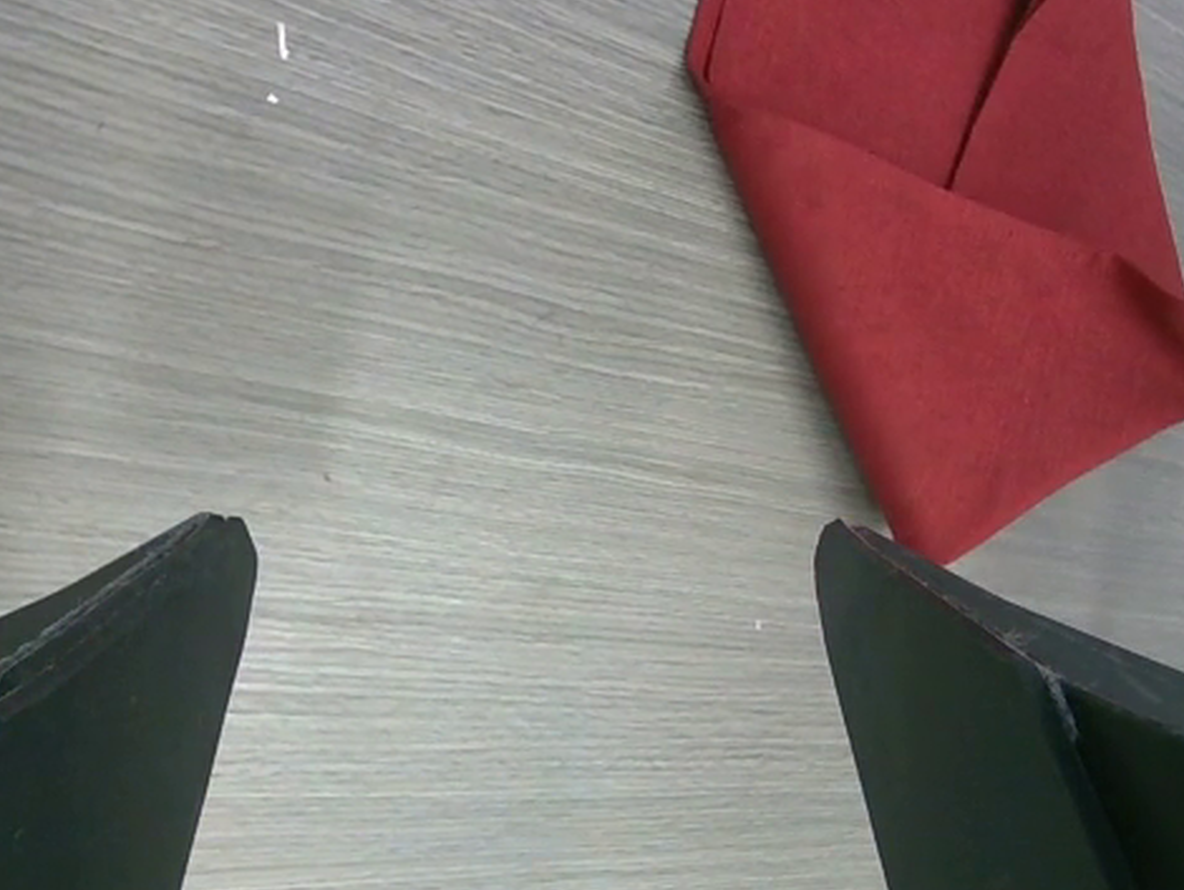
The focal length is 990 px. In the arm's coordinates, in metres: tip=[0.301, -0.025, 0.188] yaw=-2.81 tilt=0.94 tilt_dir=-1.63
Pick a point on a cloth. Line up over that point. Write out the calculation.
Cloth: at (913, 59)
Where the gripper would land: (274, 463)
Error right in the picture ≈ 0.262 m
Error up in the picture ≈ 0.162 m
Picture right, in the arm's axes = (cos(yaw), sin(yaw)) = (cos(-2.81), sin(-2.81)) = (-0.946, -0.326)
Picture up, in the arm's axes = (-sin(yaw), cos(yaw)) = (0.326, -0.946)
Move = error right × picture right + error up × picture up = 0.262 × (-0.946, -0.326) + 0.162 × (0.326, -0.946) = (-0.195, -0.239) m
New position = tip + move = (0.301, -0.025) + (-0.195, -0.239) = (0.106, -0.264) m
Distance to move = √((-0.195)² + (-0.239)²) = 0.308 m
Lined up before the move (within 0.02 m)? 0.308 ≥ 0.02, so no
